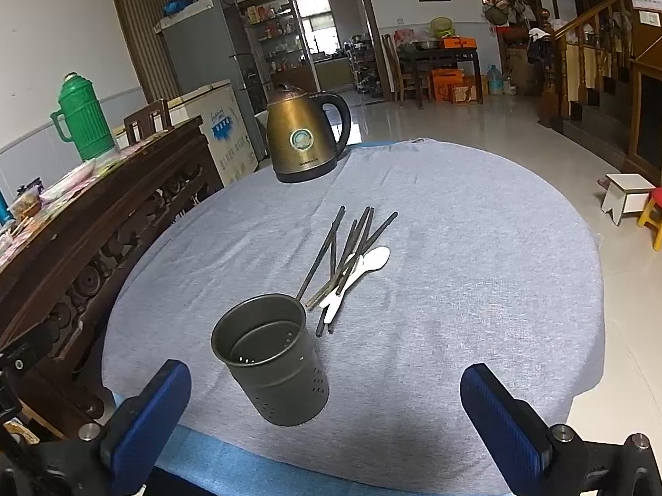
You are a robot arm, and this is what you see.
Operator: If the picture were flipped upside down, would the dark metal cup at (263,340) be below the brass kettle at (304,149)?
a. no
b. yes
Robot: a.
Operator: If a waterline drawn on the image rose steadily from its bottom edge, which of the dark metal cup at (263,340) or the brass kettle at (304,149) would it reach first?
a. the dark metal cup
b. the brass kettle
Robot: a.
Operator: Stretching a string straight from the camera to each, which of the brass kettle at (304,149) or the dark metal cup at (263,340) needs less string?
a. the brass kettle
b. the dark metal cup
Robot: b.
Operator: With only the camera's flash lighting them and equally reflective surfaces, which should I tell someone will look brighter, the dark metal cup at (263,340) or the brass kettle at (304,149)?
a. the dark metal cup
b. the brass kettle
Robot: a.
